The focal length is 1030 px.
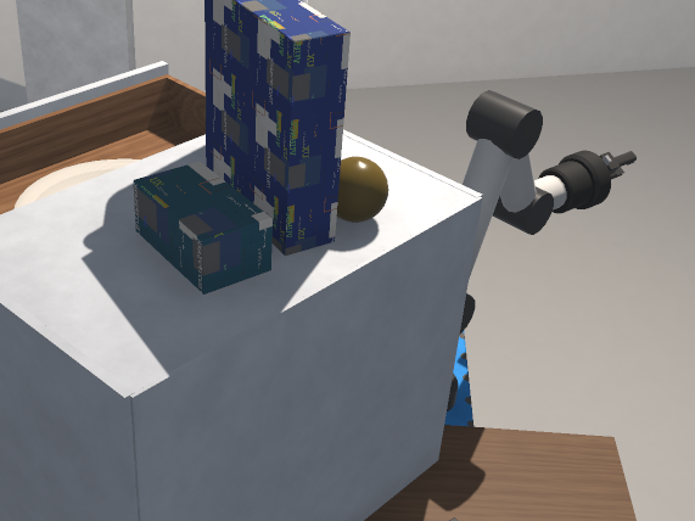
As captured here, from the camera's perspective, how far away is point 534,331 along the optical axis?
9.466ft

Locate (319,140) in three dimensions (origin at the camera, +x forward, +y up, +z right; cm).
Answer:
(95.0, 11.0, -2.6)

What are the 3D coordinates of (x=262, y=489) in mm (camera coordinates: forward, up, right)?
(1029, -231, -86)

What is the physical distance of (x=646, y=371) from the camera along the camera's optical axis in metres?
2.770

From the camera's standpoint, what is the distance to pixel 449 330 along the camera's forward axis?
1202 millimetres

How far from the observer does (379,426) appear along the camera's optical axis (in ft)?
3.833

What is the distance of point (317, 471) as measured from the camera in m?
1.101

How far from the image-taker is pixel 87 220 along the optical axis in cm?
102.8

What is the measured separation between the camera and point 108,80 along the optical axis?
133.3 cm

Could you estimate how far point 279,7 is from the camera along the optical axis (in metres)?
0.943
